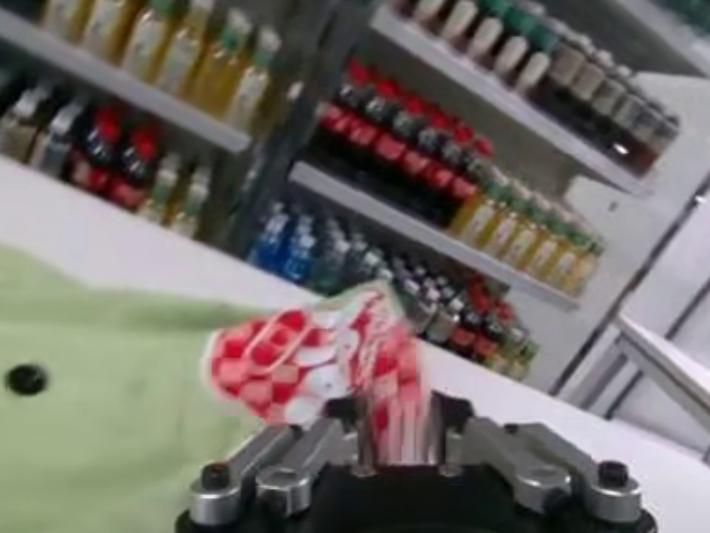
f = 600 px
How far off is the point at (564,104) from whoever took this picture?
1.5 meters.
How far is the point at (459,221) from me, looking through this camera?
1.5 meters.
Depth comparison between the point at (444,199) and the point at (694,528): which is farther?
The point at (444,199).
Is the distance from the camera to the point at (114,61) greater than the distance to the point at (386,121)? Answer yes or no.
No.
Guess how far the point at (665,409) is from the lens.
2.7 meters.
Say how far the point at (564,104) is from the point at (694,528).
1.1 meters.
The point at (114,61) is how far from the point at (459,221)?
0.8 meters.
